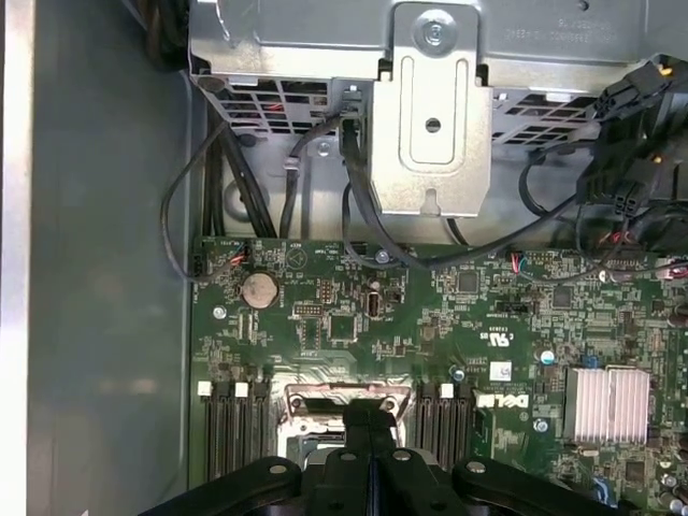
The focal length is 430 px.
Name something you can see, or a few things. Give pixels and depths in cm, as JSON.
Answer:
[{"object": "green motherboard", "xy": [324, 312], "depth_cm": 25.4}]

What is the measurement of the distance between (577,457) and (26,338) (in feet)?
0.960

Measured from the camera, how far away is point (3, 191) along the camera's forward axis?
0.100 meters

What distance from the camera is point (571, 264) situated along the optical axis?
259 millimetres

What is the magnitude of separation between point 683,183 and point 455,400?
156 millimetres

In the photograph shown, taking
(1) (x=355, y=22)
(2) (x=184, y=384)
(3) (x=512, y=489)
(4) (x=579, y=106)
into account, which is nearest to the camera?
(3) (x=512, y=489)

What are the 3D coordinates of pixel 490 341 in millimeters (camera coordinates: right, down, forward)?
(89, 47, 258)

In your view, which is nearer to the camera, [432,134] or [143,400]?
[432,134]

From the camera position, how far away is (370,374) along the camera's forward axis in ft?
0.841

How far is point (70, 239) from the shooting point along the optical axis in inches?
5.35

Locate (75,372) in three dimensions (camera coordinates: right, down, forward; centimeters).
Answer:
(-9.0, 3.7, 14.1)

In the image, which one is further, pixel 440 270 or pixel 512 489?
pixel 440 270

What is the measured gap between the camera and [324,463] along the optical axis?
0.108m

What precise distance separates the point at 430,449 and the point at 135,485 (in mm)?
161

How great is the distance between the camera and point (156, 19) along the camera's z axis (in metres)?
0.165

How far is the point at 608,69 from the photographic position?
17.4cm

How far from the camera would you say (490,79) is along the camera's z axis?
173 mm

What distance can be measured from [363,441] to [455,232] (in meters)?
0.165
